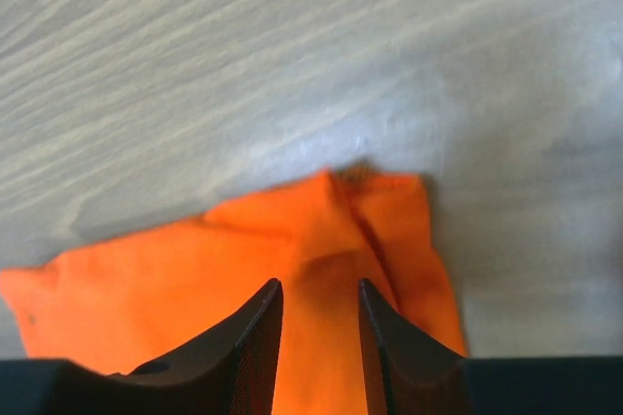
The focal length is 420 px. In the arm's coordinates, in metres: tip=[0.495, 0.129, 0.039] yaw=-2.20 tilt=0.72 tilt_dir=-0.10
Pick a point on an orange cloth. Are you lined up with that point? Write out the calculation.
Orange cloth: pixel (114, 304)
Going straight down, the gripper lands at: (333, 274)
Error right in the image: about -0.125 m
Error up in the image: about -0.033 m
Image right, in the arm's axes = (cos(yaw), sin(yaw)) = (cos(-2.20), sin(-2.20)) = (-0.589, -0.808)
Image up, in the arm's axes = (-sin(yaw), cos(yaw)) = (0.808, -0.589)
Move = error right * image right + error up * image up = -0.125 * (-0.589, -0.808) + (-0.033) * (0.808, -0.589) = (0.047, 0.120) m
Goal = tip + move = (0.495, 0.129) + (0.047, 0.120) = (0.542, 0.249) m
Distance to move = sqrt(0.047^2 + 0.120^2) = 0.129 m
Lined up (within 0.02 m)? 0.129 >= 0.02, so no
